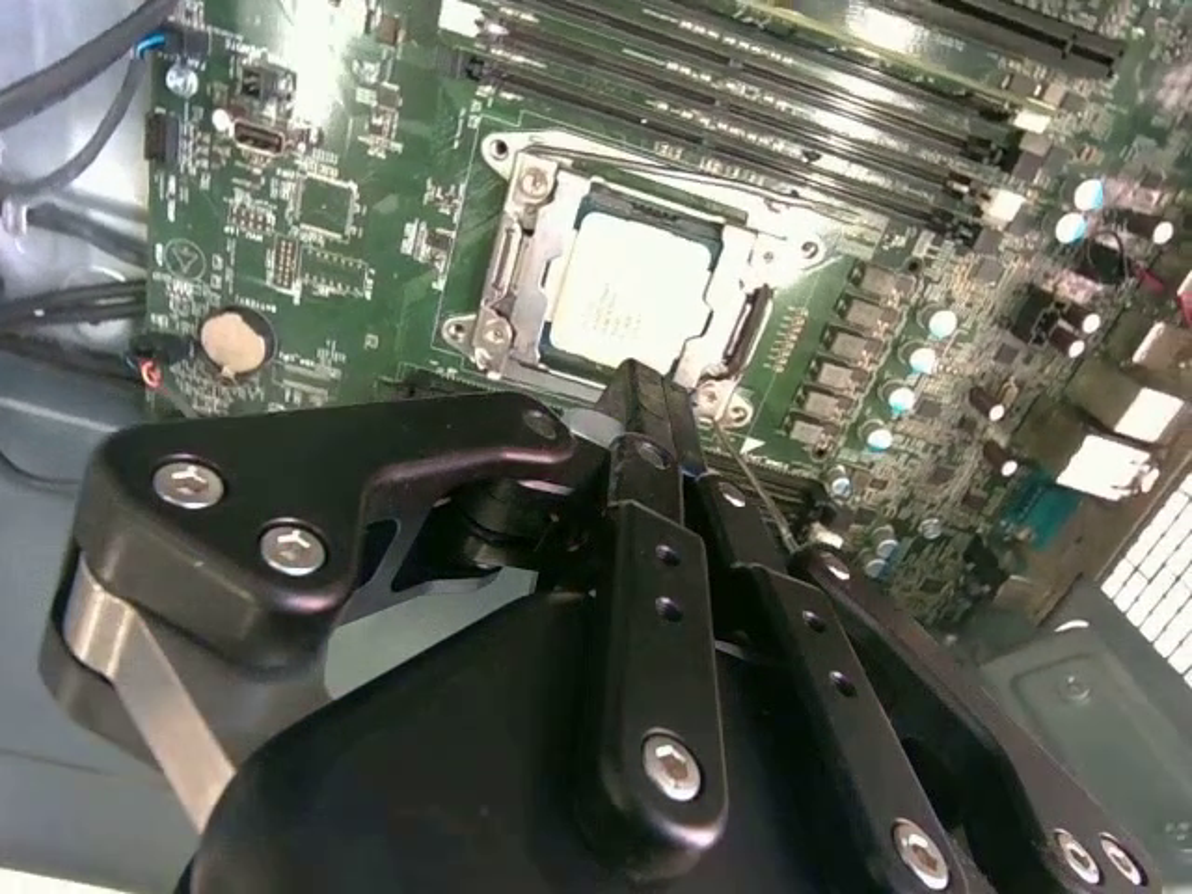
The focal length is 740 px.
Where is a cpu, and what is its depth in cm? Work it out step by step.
Location: (632, 300)
Endpoints: (557, 272), (704, 321)
Apparent size = sqrt((704 - 557)**2 + (321 - 272)**2) = 155 px
Actual size ~ 4.6 cm
Depth = focal length * actual size / apparent size = 740 * 4.6 / 155 = 22.0 cm
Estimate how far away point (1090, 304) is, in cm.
22.1
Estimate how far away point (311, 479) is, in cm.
7.9
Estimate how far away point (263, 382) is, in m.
0.243
